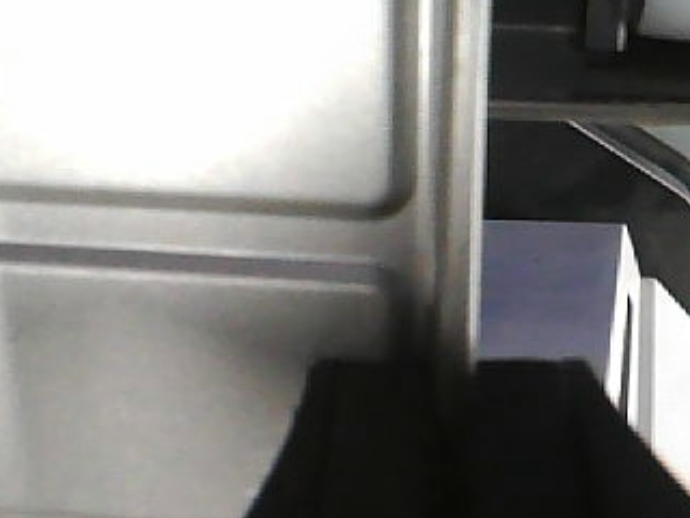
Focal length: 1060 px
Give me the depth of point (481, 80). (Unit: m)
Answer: Approximately 0.110 m
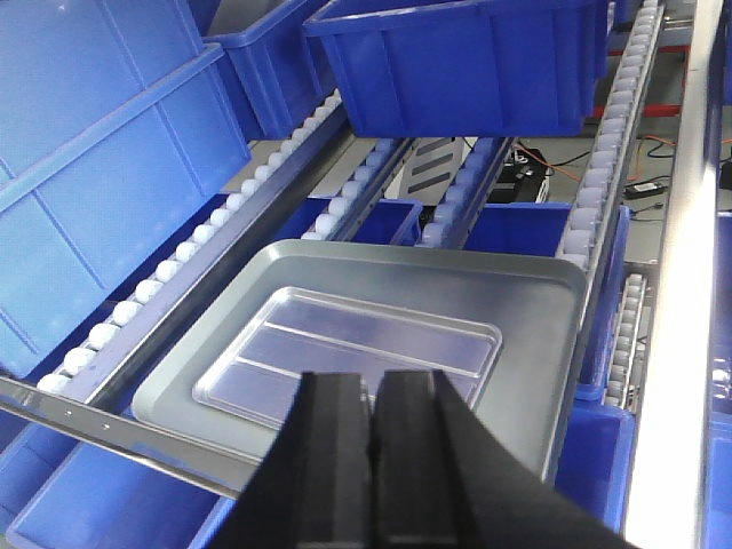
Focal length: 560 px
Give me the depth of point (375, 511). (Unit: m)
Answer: Approximately 0.076 m
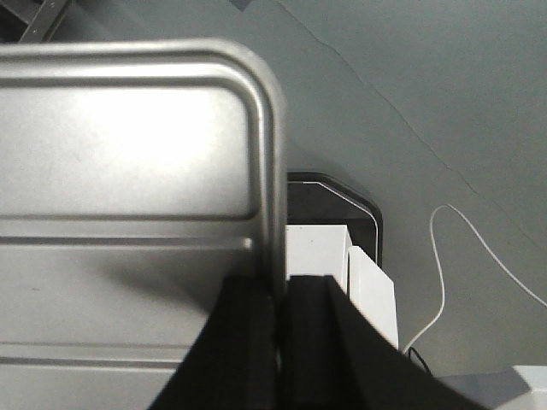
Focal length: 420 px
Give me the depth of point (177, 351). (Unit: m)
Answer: Approximately 0.133 m
